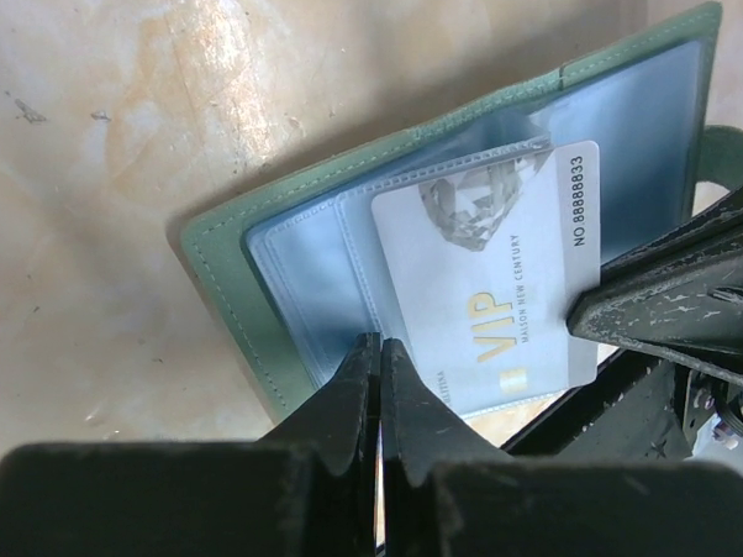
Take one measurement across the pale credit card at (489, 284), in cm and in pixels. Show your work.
True size ≈ 5.5 cm
Edge pixels: (399, 303), (599, 263)
Size in the image = √((599 - 399)² + (303 - 263)²) = 204 px
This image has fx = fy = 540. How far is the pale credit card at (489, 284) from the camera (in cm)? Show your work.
Depth = focal length × true size / size in the image = 540 × 5.5 / 204 = 14.6 cm
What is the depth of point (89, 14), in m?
0.095
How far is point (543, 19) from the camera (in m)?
0.159
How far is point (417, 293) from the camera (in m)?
0.144
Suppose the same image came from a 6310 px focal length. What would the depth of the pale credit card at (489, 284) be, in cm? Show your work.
Depth = focal length × true size / size in the image = 6310 × 5.5 / 204 = 170.1 cm
